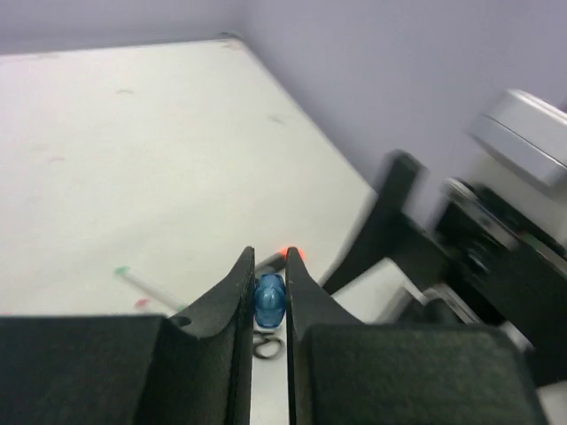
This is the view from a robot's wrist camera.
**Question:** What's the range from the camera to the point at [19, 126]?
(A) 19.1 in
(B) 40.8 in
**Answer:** A

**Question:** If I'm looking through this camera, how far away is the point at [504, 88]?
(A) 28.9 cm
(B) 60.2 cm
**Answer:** B

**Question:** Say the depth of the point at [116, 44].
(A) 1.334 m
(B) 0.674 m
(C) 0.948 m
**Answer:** B

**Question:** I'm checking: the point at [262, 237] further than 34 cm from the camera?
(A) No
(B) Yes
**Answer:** B

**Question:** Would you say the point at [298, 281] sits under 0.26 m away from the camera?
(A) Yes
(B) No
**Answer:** A

